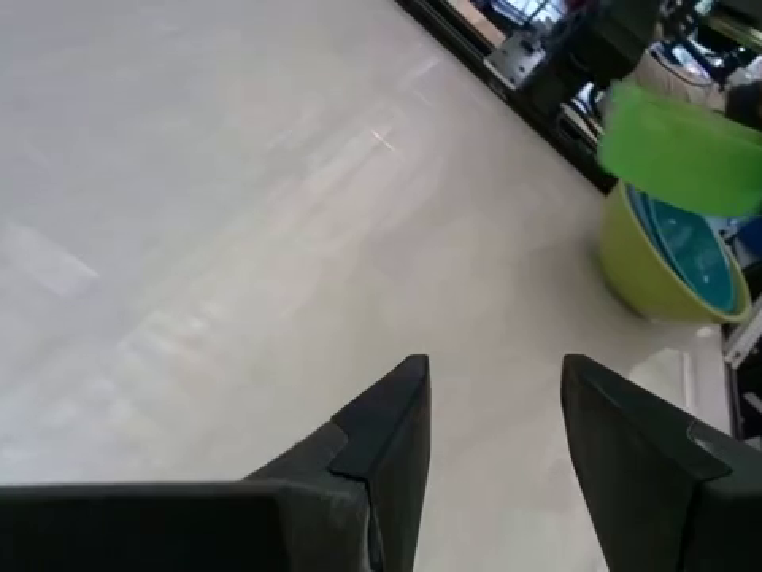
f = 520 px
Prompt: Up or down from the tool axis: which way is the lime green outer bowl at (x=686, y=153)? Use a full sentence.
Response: To aim directly at the lime green outer bowl at (x=686, y=153), the end effector must shift, in its own frame, up.

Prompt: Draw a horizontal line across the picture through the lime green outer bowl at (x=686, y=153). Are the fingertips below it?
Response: Yes.

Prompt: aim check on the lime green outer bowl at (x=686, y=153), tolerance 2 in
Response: no

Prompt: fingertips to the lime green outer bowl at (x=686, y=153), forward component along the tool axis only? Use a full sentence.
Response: For the fingertips to be even with the lime green outer bowl at (x=686, y=153), the arm must advance 20.6 cm.

